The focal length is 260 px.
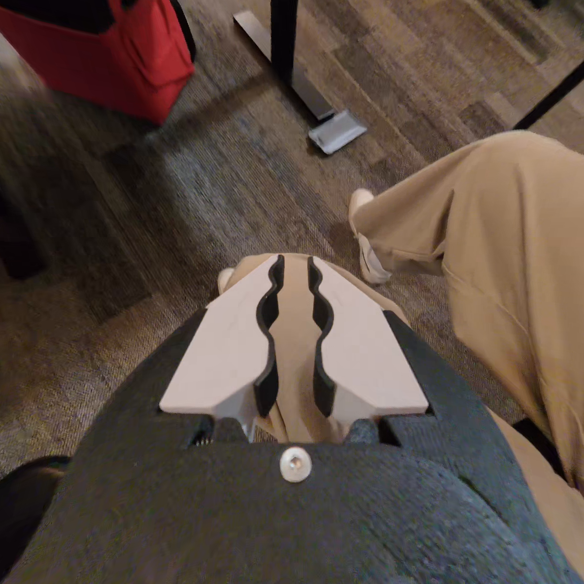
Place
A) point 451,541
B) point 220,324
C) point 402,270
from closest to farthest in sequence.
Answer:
point 451,541
point 220,324
point 402,270

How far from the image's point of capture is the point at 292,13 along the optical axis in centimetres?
79.5

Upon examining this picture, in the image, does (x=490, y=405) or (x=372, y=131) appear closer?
(x=490, y=405)

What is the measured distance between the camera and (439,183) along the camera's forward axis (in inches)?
13.92

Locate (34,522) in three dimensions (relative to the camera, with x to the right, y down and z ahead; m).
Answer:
(-0.546, 0.490, 0.599)

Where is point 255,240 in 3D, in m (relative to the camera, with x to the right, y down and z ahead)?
(-0.113, -0.167, 0.834)

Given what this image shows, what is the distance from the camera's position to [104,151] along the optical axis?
86.4 centimetres

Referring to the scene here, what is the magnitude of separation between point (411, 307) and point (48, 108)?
135.1 cm

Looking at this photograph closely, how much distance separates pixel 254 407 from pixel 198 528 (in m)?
0.03

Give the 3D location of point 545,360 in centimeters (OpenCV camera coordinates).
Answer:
(23.0, 6.1, 23.3)

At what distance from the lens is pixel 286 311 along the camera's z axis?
0.26 meters

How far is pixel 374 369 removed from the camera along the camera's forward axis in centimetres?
7.3

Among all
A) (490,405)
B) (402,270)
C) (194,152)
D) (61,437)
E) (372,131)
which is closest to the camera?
(402,270)

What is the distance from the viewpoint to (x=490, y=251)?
10.85 inches

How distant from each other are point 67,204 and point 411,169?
1137 millimetres

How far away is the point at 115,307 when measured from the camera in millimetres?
762

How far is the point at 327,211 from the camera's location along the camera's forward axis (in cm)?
87.3

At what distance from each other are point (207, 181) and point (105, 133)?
0.37 metres

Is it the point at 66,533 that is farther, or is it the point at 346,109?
the point at 346,109

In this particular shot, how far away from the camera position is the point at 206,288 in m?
0.79

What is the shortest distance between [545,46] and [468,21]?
363 millimetres

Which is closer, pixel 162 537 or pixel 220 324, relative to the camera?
pixel 162 537

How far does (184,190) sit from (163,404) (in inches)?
36.27
